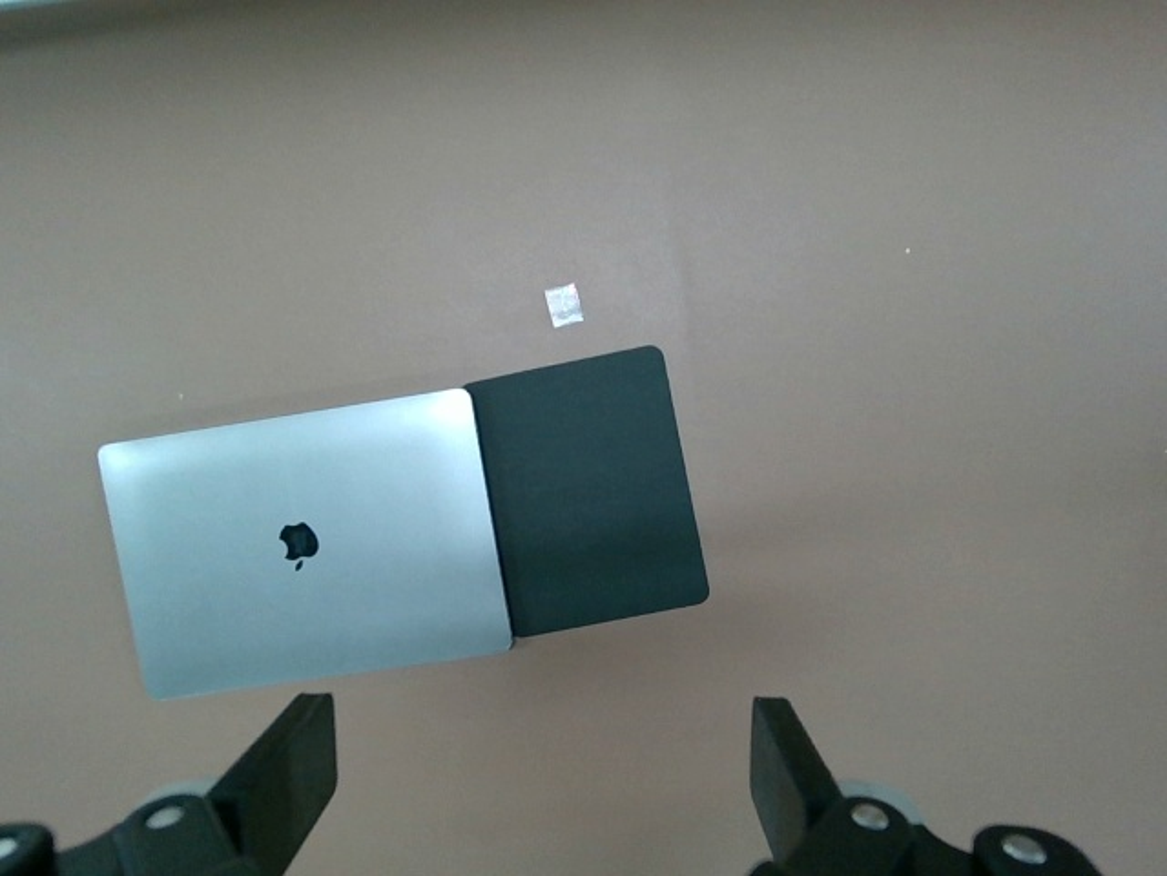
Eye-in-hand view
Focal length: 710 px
The longest side of the silver laptop located at (305,546) is approximately 0.30 m.
The real-world width of the silver laptop located at (305,546) is close to 0.21 m.
